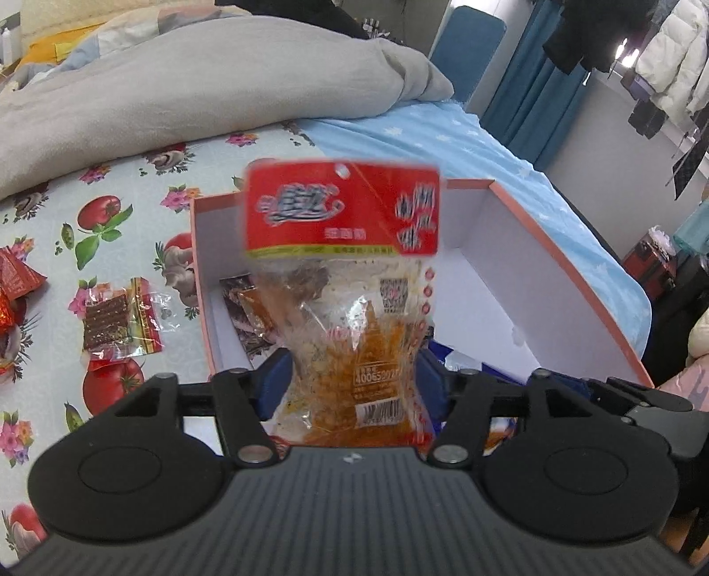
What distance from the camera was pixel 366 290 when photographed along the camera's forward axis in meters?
0.163

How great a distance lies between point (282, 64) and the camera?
1.775 ft

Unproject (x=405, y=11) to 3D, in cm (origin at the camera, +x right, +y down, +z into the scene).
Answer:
(31.4, -164.4, 153.4)

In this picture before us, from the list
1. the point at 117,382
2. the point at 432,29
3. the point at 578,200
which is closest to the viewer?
the point at 117,382

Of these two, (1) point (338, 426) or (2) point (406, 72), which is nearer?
(1) point (338, 426)

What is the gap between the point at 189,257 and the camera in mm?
338

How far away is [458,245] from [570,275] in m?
0.172

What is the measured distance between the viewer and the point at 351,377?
0.472 ft

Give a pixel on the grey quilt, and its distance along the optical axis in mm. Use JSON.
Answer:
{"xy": [177, 89], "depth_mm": 426}

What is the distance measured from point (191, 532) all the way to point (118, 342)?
0.296 metres

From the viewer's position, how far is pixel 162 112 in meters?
0.407

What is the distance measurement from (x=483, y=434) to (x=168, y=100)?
569 mm

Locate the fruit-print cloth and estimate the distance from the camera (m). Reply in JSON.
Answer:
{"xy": [111, 213], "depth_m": 0.345}

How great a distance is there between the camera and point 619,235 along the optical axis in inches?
65.37

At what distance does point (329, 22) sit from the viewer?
0.829 m

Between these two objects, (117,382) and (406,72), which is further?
(406,72)

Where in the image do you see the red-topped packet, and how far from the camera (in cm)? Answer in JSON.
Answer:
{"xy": [350, 284], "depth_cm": 16.3}

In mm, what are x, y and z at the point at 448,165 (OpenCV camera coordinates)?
(182, -219, 603)

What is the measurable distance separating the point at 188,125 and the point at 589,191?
91.30 inches

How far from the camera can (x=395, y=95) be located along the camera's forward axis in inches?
27.59
